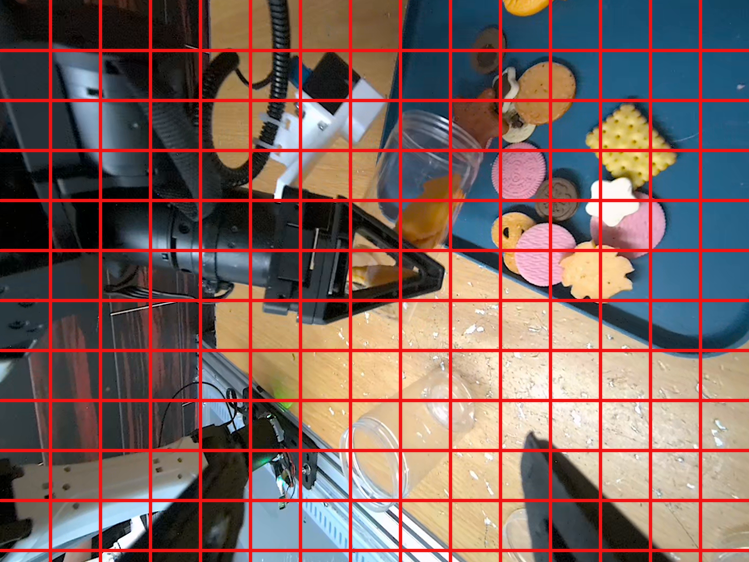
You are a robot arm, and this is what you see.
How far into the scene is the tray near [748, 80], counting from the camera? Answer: It's about 200 mm away.
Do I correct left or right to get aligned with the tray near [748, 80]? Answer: Right.
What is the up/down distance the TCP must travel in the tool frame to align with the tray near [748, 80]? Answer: I'd say 82 mm up.
